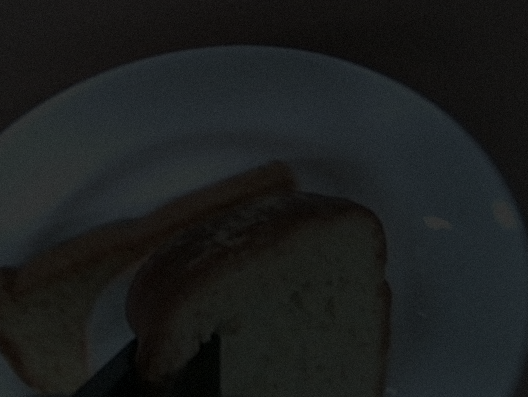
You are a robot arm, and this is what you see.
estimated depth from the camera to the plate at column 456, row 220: 9.3 inches
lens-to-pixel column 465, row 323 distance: 10.1 inches
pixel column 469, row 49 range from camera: 9.5 inches
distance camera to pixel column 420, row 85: 9.6 inches
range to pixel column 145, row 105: 7.9 inches
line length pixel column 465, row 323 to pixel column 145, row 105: 5.8 inches
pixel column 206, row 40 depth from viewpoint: 8.7 inches
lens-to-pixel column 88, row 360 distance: 8.4 inches
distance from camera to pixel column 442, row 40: 9.4 inches
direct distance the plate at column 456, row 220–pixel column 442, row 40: 2.6 inches
